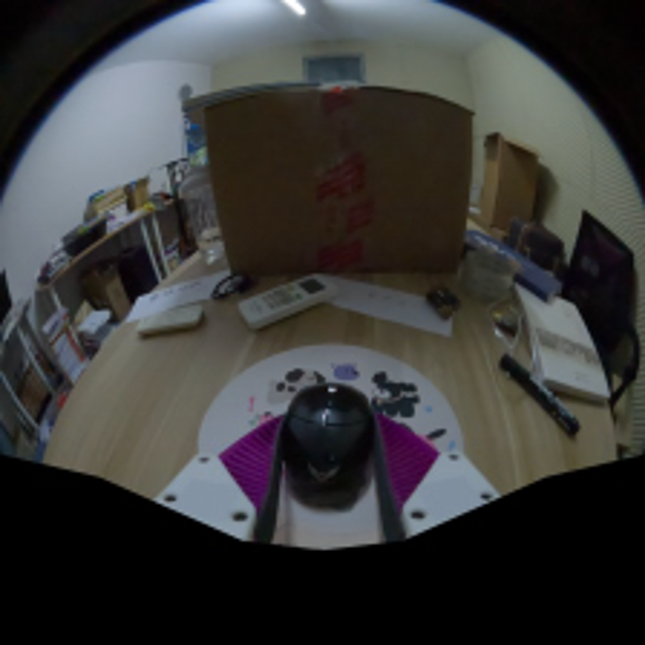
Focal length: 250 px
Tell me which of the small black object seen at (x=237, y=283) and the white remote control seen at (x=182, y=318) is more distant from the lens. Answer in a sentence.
Of the two, the small black object seen at (x=237, y=283) and the white remote control seen at (x=182, y=318), the farther is the small black object.

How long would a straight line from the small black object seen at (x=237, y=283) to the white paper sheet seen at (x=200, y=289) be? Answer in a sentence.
The straight-line distance between the small black object seen at (x=237, y=283) and the white paper sheet seen at (x=200, y=289) is 88mm.

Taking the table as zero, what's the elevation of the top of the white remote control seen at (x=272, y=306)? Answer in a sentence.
The top of the white remote control seen at (x=272, y=306) is 15mm above the table.

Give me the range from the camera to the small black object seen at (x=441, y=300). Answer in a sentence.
The small black object seen at (x=441, y=300) sits 326mm from the camera.

